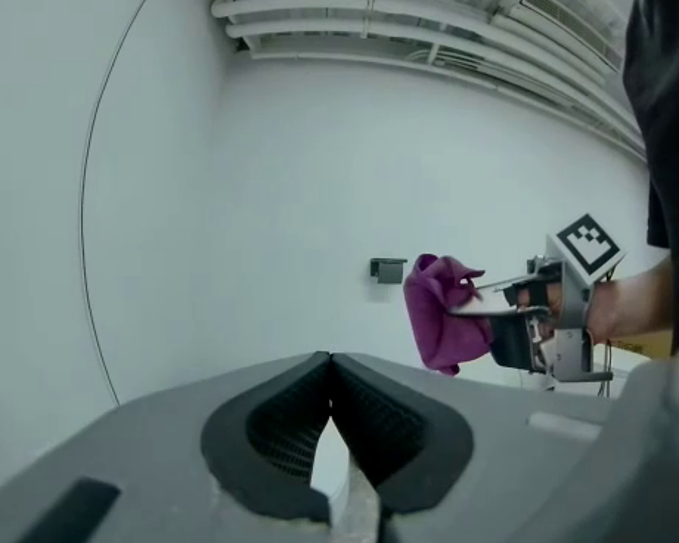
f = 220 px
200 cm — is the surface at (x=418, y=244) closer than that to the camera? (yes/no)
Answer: Yes.
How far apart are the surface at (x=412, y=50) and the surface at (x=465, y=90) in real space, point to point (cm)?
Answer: About 55.6 cm.
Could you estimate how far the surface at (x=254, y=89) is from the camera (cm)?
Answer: About 118.9 cm.
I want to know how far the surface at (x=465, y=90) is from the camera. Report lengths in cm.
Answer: About 128.7 cm.
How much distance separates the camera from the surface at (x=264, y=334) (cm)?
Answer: About 121.5 cm.
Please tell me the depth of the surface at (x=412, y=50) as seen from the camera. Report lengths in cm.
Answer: About 125.6 cm.
